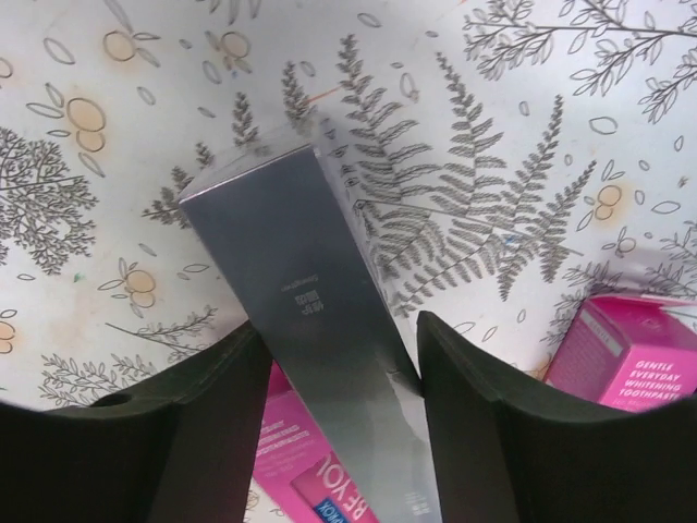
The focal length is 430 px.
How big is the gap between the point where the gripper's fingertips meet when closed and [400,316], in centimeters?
3.4

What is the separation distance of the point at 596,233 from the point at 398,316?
8.3 cm

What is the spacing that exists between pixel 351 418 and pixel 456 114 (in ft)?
0.342

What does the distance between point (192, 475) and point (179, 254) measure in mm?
98

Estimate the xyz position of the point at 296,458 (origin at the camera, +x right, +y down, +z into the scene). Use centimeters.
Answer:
(-1.8, 6.7, 15.0)

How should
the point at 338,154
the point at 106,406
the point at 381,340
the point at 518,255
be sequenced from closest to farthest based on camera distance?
the point at 106,406 < the point at 381,340 < the point at 338,154 < the point at 518,255

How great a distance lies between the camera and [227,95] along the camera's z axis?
132 mm

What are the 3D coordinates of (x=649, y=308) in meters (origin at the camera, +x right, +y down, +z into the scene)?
(0.119, 0.017, 0.168)

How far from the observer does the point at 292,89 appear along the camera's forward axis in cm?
13.3

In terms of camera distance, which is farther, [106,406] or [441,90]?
[441,90]

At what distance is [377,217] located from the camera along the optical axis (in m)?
0.154

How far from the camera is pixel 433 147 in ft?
0.473

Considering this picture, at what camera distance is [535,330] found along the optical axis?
0.183 m

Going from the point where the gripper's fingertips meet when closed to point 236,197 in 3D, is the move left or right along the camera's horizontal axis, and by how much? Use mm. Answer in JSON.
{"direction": "left", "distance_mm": 25}

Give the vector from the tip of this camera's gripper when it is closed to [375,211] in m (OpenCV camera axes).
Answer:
(0.011, -0.039, 0.004)

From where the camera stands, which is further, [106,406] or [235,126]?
[235,126]

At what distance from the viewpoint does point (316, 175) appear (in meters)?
0.099

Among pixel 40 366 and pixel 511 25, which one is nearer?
pixel 511 25

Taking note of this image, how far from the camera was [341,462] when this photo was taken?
144mm

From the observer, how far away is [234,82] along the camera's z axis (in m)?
0.131

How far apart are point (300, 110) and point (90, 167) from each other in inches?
2.81

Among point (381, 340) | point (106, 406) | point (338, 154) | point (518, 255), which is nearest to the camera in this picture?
point (106, 406)

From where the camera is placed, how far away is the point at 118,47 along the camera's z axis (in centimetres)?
12.4

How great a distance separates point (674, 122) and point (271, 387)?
163 millimetres

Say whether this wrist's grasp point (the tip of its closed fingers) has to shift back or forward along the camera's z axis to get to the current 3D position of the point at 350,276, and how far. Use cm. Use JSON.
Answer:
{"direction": "back", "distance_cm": 3.7}

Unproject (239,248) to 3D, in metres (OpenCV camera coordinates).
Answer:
(-0.028, -0.004, 0.107)

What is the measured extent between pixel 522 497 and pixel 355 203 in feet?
0.352
